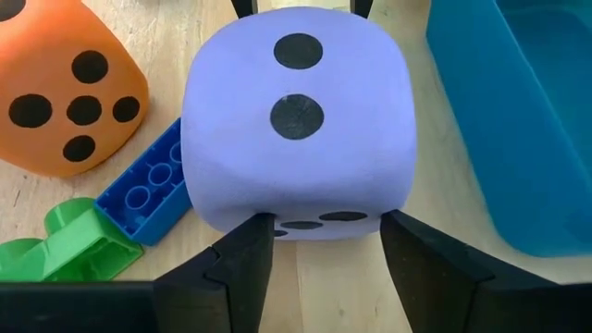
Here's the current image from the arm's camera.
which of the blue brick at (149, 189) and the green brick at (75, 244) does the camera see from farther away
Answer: The blue brick
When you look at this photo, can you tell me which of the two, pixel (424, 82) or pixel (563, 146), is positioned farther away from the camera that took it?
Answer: Pixel (424, 82)
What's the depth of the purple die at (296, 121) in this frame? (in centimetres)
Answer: 9cm
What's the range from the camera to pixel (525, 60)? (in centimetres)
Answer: 12cm
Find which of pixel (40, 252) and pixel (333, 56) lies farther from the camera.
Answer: Pixel (40, 252)
